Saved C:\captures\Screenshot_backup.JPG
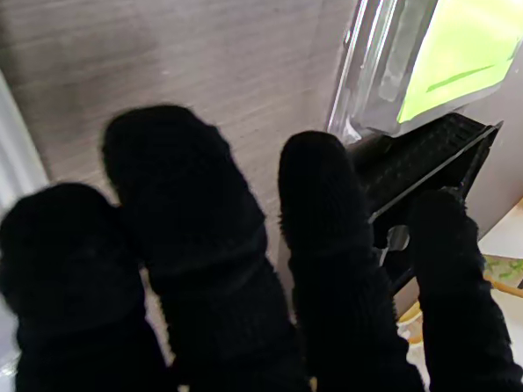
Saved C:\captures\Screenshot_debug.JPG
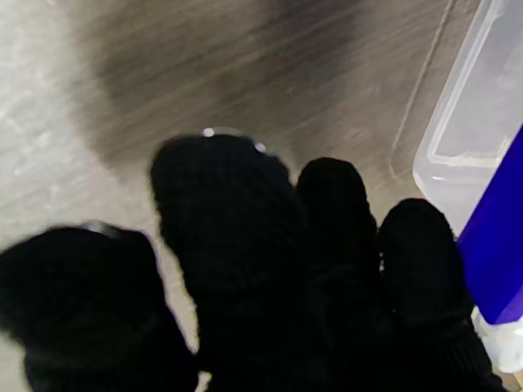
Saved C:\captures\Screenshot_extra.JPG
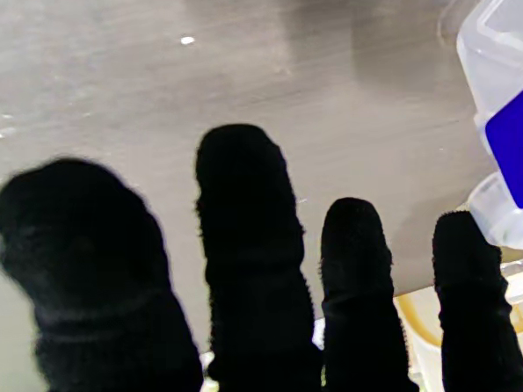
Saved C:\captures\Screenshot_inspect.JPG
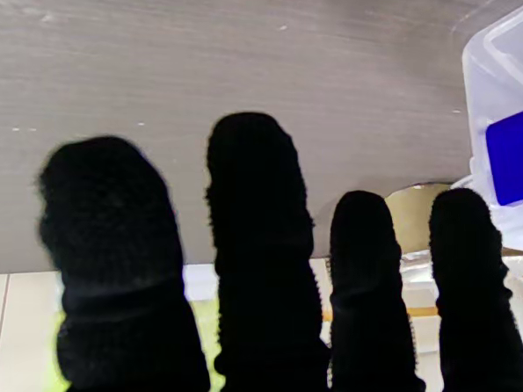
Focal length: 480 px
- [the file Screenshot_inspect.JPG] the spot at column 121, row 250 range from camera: 65 millimeters
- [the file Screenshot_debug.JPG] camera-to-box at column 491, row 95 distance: 152 millimeters
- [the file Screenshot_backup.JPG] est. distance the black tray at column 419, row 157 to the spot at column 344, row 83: 92 millimeters
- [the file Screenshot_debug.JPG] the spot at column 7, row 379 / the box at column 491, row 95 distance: 180 millimeters
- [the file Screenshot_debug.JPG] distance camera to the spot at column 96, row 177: 126 millimeters
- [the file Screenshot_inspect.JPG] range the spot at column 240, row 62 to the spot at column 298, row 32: 26 millimeters
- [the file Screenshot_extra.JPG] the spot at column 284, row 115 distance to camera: 176 millimeters
